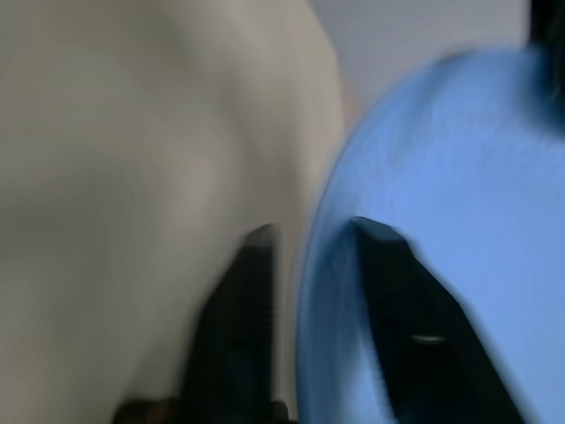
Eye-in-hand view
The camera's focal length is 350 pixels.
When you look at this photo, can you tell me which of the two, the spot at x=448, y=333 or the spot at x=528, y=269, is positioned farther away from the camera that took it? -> Farther: the spot at x=528, y=269
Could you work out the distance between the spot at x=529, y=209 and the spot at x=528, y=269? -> Around 23 millimetres, point to point.
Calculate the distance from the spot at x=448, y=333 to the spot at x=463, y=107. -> Looks like 94 millimetres.
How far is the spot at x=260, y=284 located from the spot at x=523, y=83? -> Best guess: 128 millimetres.
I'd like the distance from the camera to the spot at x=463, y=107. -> Close to 125 millimetres.
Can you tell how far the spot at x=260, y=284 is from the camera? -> Depth: 74 millimetres.
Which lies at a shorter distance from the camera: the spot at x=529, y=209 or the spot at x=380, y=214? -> Going with the spot at x=380, y=214.
